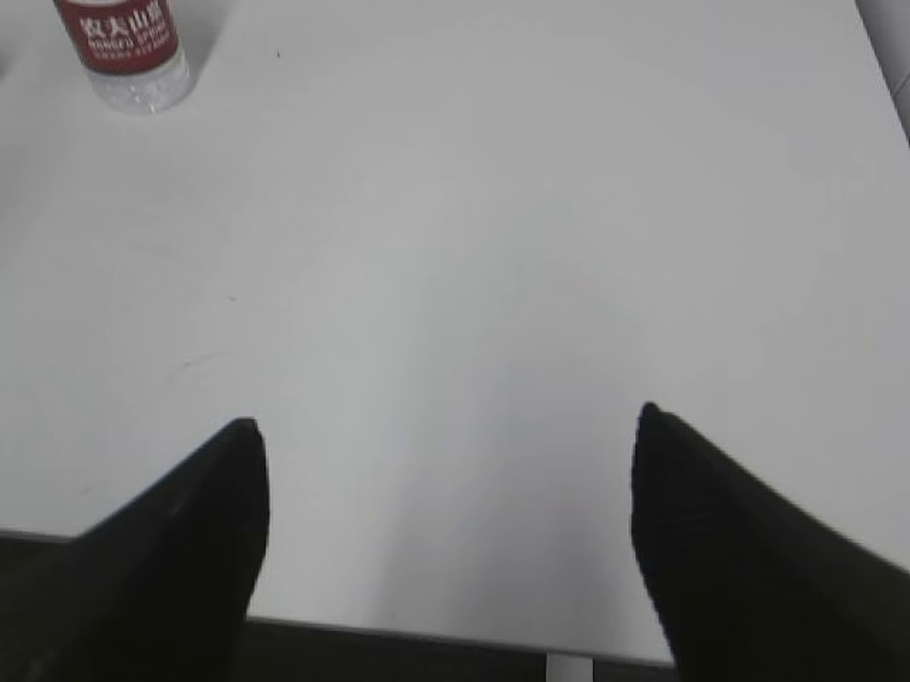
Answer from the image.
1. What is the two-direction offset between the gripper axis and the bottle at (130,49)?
18.9 cm to the left, then 4.4 cm up
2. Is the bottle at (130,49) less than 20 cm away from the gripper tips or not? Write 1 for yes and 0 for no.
0
